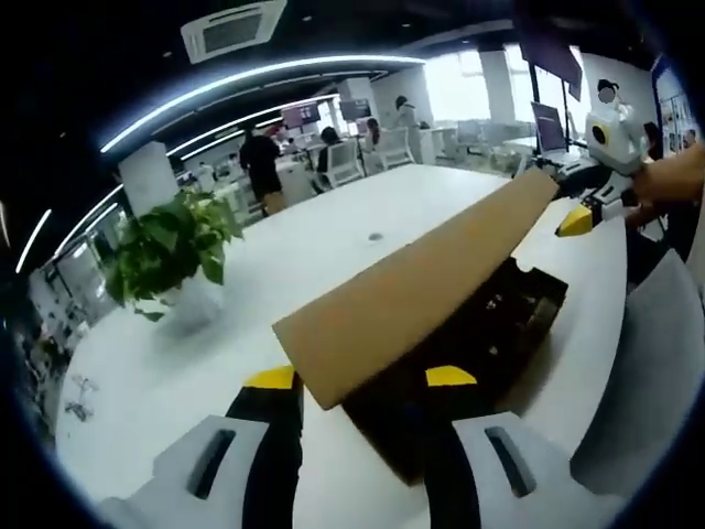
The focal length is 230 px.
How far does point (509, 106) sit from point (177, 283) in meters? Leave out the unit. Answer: 5.40
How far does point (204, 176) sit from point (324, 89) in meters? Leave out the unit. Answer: 4.06
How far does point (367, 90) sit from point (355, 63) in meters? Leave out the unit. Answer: 1.31
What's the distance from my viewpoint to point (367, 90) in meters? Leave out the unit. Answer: 5.23
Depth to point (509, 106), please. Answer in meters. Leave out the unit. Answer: 3.16
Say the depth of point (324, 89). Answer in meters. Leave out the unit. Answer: 5.26
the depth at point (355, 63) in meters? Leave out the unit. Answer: 3.97
